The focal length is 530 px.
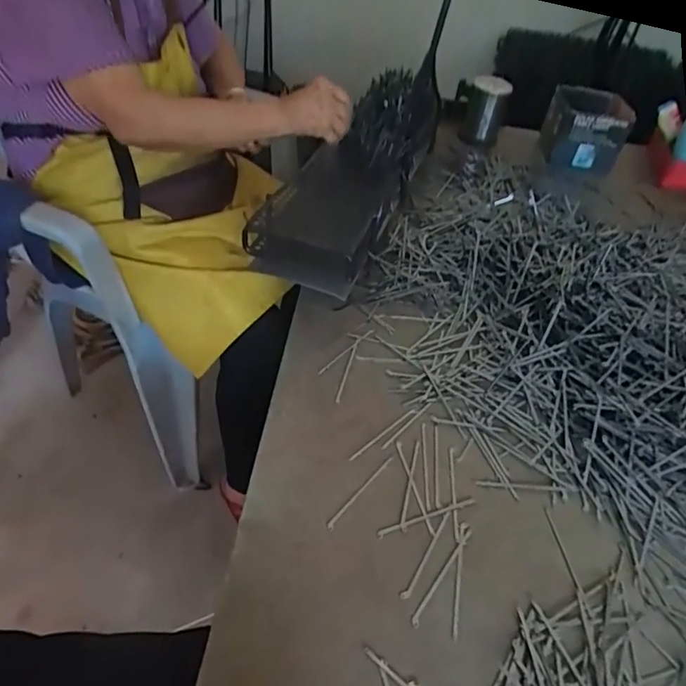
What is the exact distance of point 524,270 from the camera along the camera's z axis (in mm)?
748

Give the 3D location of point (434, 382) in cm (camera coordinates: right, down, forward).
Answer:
(11.2, 4.9, 65.1)

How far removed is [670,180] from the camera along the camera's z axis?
1.058m

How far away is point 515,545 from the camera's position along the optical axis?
0.522 meters

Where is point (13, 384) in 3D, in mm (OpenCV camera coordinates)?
(-759, 95, 1225)

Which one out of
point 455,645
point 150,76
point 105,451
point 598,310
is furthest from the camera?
point 105,451

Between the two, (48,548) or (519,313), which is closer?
(519,313)

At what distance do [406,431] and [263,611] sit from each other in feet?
0.790

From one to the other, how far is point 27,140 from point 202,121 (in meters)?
0.310

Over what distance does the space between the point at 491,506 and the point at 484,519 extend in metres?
0.018

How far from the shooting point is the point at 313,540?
50.4 centimetres

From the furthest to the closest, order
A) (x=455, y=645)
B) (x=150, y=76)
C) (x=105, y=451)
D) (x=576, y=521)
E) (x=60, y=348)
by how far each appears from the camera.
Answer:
(x=60, y=348) > (x=105, y=451) > (x=150, y=76) > (x=576, y=521) > (x=455, y=645)

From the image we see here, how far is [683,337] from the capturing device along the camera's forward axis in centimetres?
67.7

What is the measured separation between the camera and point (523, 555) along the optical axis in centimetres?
51.5

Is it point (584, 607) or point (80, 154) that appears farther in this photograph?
point (80, 154)

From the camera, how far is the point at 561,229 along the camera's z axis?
0.817 meters

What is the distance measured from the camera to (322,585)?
1.565ft

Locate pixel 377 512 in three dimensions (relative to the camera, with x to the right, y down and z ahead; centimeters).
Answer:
(3.4, 16.9, 52.8)

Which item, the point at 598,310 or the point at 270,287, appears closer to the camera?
the point at 598,310

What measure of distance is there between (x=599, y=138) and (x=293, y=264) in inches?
27.35

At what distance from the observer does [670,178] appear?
3.468 ft

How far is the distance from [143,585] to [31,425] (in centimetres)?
50.7

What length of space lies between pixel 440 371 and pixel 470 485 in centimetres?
15.5
